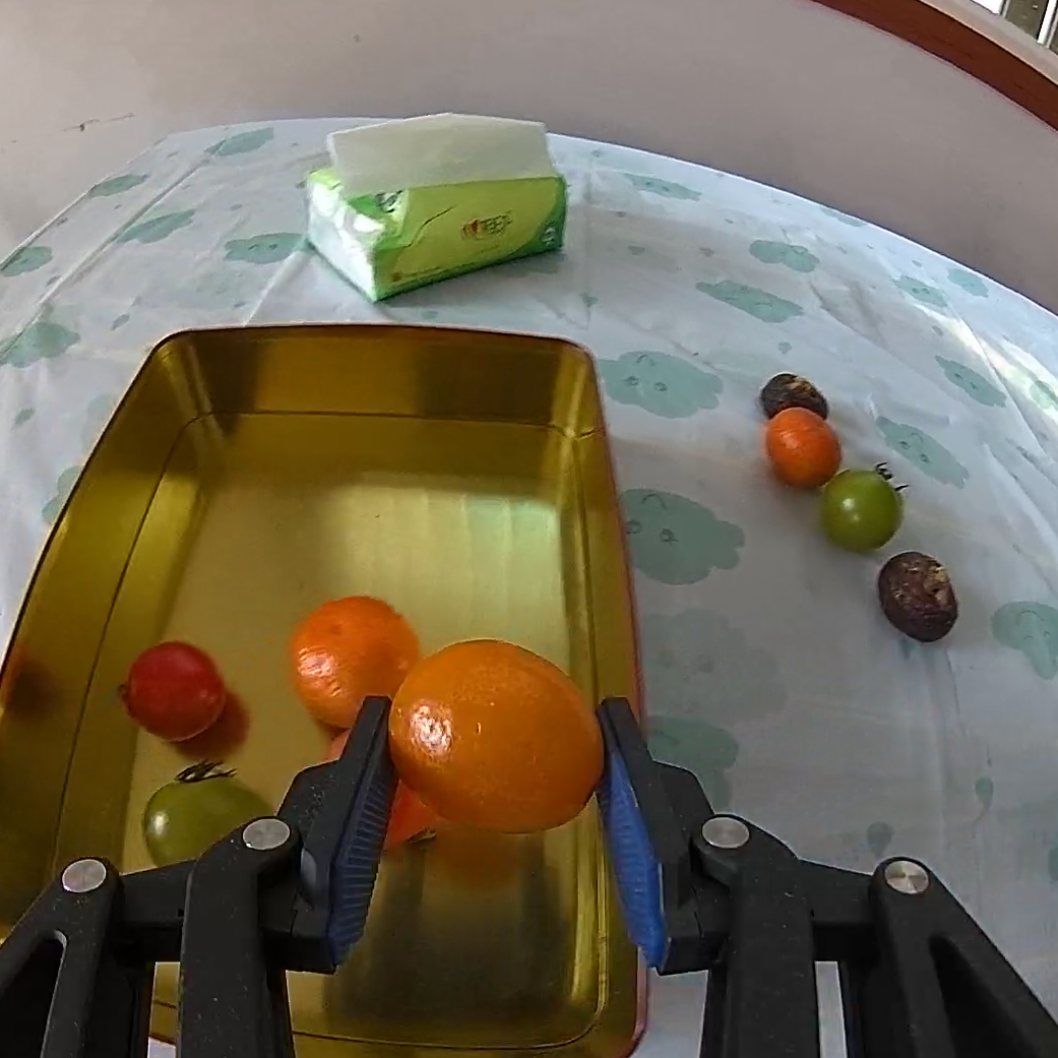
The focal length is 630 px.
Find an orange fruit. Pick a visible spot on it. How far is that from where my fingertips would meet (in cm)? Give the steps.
Where the fingertips would meet: pixel (495, 718), depth: about 13.1 cm
Orange fruit: pixel (492, 733), depth: about 10.0 cm
Ahead = object depth - fingertip depth = 10.0 - 13.1 = -3.1 cm
Right of the fingertips: about -0.1 cm
Down from the fingertips: about -0.6 cm
Distance = sqrt(ahead^2 + right^2 + down^2) = sqrt((-3.1)^2 + (-0.1)^2 + (-0.6)^2) = 3.2 cm
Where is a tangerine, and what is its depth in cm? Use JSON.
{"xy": [803, 448], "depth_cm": 24.5}
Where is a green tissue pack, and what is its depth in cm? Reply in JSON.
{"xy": [425, 200], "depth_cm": 28.8}
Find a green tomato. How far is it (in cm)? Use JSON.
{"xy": [859, 499], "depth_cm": 22.5}
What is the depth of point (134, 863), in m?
0.15
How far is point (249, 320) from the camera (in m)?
0.30
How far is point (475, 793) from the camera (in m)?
0.10
